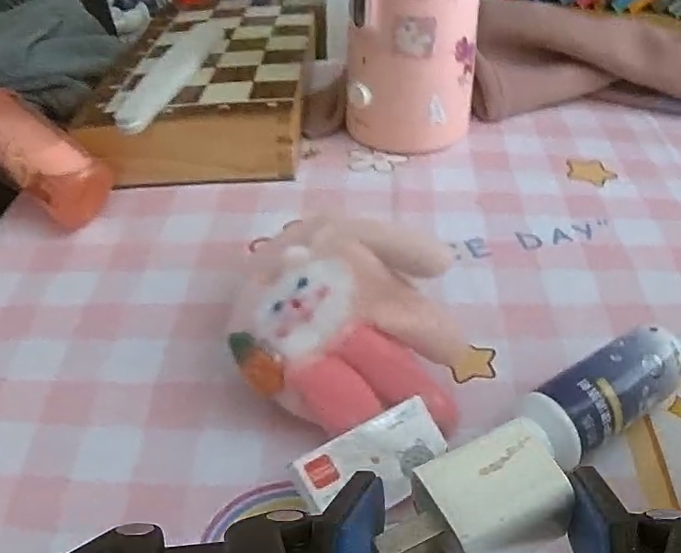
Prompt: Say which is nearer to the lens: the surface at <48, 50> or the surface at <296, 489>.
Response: the surface at <296, 489>

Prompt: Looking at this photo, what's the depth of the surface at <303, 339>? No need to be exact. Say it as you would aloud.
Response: twenty-six centimetres

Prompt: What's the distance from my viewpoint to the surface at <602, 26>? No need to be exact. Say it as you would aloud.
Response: fifty centimetres

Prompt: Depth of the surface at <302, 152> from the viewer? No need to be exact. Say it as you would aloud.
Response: forty-five centimetres

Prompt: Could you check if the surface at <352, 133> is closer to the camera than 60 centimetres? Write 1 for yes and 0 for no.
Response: 1

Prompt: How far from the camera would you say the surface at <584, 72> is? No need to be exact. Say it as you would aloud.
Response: fifty centimetres

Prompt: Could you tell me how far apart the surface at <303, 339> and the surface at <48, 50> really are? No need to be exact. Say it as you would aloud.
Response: thirty-five centimetres

